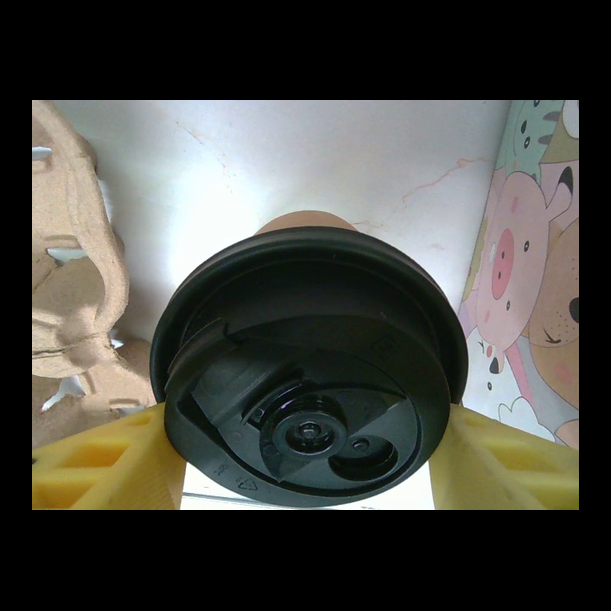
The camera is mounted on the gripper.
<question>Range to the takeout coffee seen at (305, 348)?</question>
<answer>0.070 m</answer>
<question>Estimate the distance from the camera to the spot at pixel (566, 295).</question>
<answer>0.093 m</answer>
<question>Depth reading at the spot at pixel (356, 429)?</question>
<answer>0.080 m</answer>
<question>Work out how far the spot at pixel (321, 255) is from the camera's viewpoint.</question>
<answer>0.078 m</answer>
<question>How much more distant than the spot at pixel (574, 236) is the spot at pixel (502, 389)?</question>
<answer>0.034 m</answer>
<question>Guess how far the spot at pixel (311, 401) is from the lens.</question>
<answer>0.074 m</answer>
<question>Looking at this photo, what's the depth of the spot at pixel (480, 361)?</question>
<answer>0.145 m</answer>
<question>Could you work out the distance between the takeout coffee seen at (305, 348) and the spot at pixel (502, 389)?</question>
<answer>0.096 m</answer>
